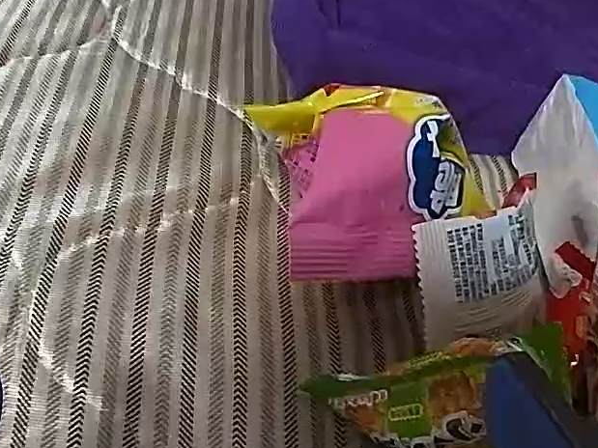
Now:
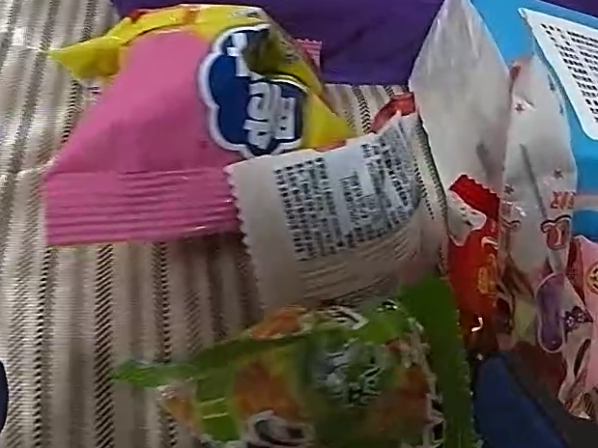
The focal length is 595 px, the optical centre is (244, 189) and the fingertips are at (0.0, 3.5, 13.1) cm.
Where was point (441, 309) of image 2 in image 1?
[556, 347]
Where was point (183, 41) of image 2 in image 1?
[391, 124]
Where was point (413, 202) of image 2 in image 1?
[535, 261]
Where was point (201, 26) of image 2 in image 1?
[397, 110]
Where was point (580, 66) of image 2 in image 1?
out of view
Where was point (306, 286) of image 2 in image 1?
[459, 322]
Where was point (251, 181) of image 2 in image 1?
[429, 238]
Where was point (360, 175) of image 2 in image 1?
[505, 238]
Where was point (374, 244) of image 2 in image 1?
[509, 294]
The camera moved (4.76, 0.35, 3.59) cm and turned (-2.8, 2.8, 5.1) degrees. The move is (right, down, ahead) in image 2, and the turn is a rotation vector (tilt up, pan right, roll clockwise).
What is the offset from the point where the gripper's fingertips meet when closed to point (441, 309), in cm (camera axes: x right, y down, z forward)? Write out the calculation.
Same point in image 1: (556, 347)
Lens distortion: too large to triangulate
Estimated depth ≈ 14.2 cm
Right of the camera ≈ 5.0 cm
Down from the camera ≈ 3.0 cm
From the fingertips = (right, down, depth) - fingertips = (5.0, 3.0, 14.2) - (0.0, 3.5, 13.1) = (5.0, -0.5, 1.1) cm
If I closed now, would that point be between the fingertips? no
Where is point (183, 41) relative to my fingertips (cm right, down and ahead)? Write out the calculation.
Same point in image 1: (391, 124)
Lens distortion: small
Corrected for the turn = (391, 124) rotated by (2.8, -2.8, -5.1) degrees = (354, 84)
Parallax in x = 354 - 183 = 171 px
Pixels from centre = 354 - 244 = 110 px
Depth = (focal length × move right - pixels from centre × move ahead) / parallax = (595 × 4.76 - 110 × 3.59) / 171 = (2832.2 - 394.9) / 171 = 2437.3 / 171 = 14.3 cm
Right of the camera = (x - centre x) × depth / focal length = (183 - 244) × 14.3 / 595 = -1.5 cm
Down from the camera = (y - centre y) × depth / focal length = (41 - 189) × 14.3 / 595 = -3.6 cm
From the fingertips = (right, down, depth) - fingertips = (-1.5, -3.6, 14.3) - (0.0, 3.5, 13.1) = (-1.5, -7.1, 1.2) cm
If I closed now, would that point be between the fingertips? no
